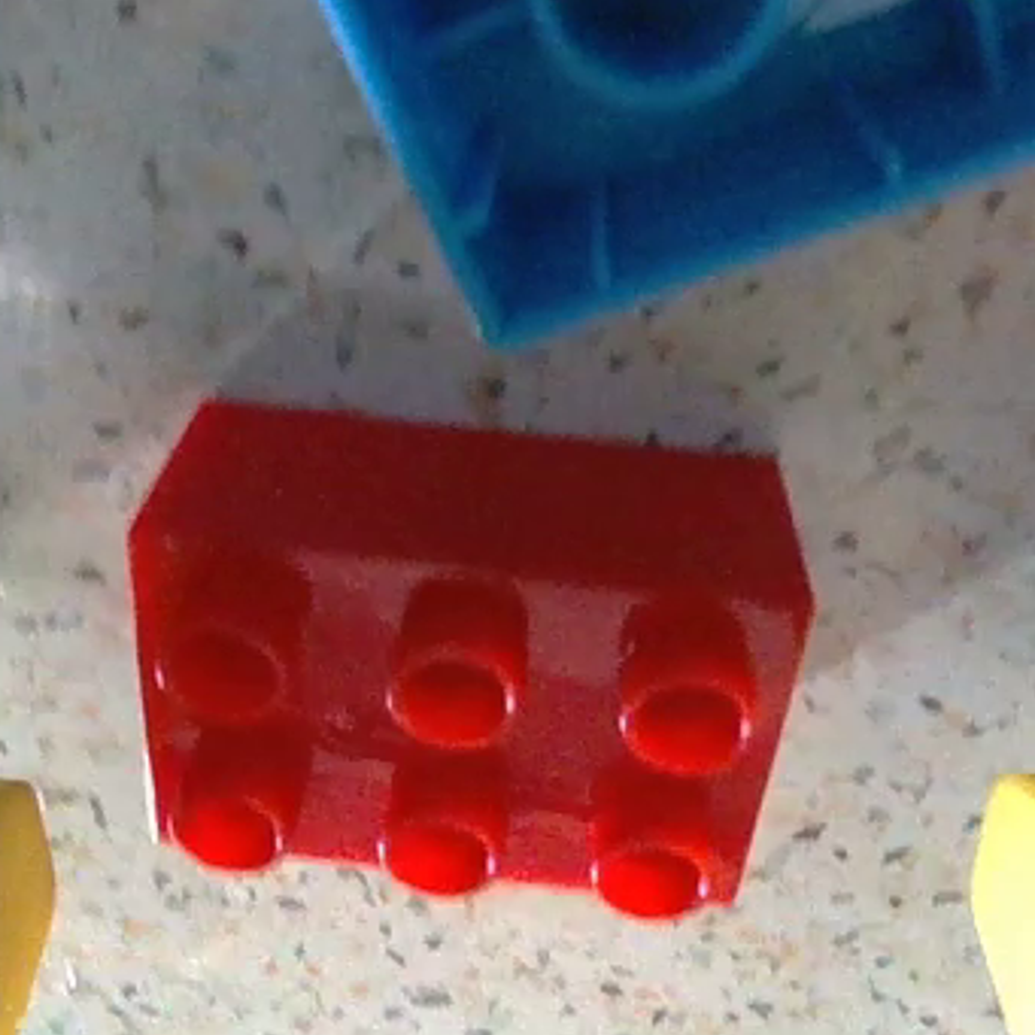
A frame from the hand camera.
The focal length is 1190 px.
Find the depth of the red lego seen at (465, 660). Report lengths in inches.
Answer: Maybe 3.1 inches.
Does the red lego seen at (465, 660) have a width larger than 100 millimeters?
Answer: No.
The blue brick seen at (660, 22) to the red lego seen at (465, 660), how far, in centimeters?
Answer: I get 4.3 centimeters.
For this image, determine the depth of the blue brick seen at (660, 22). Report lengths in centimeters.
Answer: I'd say 7.3 centimeters.
